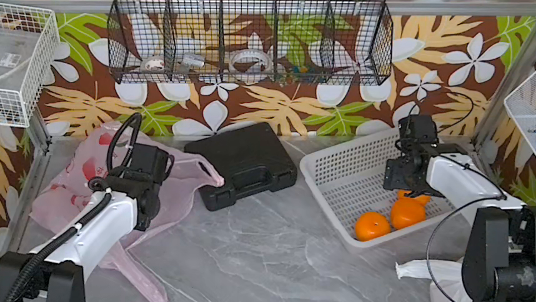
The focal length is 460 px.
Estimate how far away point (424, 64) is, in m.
1.09
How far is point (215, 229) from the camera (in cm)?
106.0
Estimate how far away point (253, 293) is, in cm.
95.9
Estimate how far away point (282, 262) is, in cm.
100.1
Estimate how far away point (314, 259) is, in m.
1.01
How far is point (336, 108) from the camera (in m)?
1.19
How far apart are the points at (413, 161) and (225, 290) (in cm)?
45.3
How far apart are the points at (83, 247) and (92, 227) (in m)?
0.04
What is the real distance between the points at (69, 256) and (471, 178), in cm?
57.0
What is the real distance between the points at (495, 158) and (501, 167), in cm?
3.4
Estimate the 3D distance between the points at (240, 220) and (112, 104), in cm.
45.1
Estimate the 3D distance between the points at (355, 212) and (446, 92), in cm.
39.5
